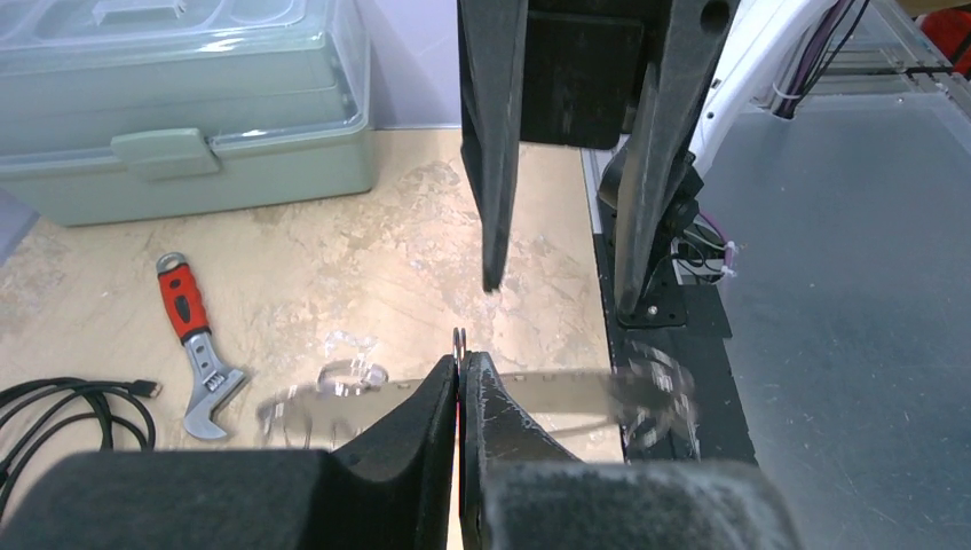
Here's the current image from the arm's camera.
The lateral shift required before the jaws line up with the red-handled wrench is 26 centimetres left.
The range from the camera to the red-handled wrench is 47 centimetres.
